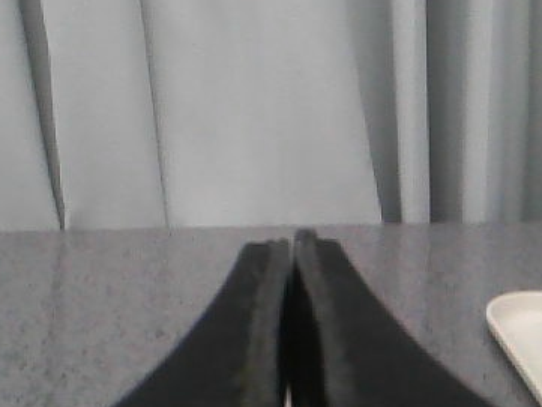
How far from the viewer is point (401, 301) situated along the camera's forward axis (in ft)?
1.598

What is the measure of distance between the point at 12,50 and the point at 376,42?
12.15 inches

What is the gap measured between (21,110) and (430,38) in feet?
1.176

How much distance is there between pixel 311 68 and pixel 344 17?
53 mm

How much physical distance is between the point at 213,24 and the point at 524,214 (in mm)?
342

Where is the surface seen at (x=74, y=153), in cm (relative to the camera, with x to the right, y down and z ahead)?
(-16.7, -4.2, 63.0)

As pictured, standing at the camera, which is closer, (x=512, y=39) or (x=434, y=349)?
(x=434, y=349)

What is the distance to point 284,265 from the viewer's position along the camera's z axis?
0.115m

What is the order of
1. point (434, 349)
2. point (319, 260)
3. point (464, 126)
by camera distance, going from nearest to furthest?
point (319, 260), point (434, 349), point (464, 126)

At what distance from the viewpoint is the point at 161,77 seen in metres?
0.640

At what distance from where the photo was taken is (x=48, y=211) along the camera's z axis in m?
0.651

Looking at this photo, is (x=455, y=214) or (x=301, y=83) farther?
(x=455, y=214)

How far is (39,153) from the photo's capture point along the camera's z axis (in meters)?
0.635

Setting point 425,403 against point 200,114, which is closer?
point 425,403

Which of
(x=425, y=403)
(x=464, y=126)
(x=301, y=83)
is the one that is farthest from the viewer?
(x=464, y=126)

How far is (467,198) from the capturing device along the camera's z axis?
67.4 cm

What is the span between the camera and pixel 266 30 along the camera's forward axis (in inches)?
23.85

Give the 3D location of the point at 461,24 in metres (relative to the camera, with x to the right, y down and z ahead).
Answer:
(0.169, -0.158, 0.638)

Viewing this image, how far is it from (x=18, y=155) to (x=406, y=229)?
0.337 meters

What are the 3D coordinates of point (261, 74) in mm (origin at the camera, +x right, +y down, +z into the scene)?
(-8, -110, 621)

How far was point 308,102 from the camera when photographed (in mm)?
625

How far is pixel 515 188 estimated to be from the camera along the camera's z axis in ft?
2.260

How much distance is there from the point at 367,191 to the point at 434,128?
87 millimetres
